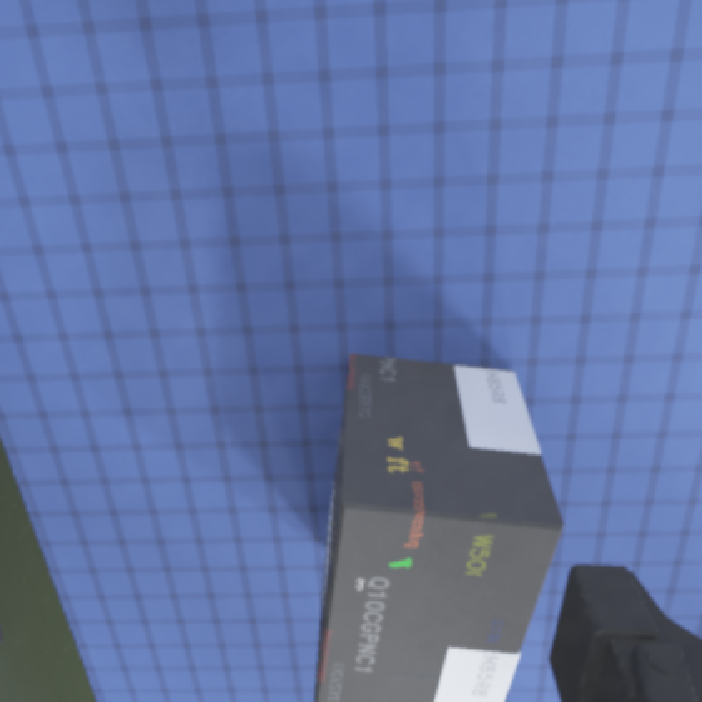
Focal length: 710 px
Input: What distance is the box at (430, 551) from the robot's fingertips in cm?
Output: 3.5 centimeters.
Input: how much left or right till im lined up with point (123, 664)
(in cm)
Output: Left: 6.8 centimeters.
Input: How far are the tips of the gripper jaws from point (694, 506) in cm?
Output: 14.4 centimeters.
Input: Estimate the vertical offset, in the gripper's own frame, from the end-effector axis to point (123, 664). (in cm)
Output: Down: 12.3 centimeters.
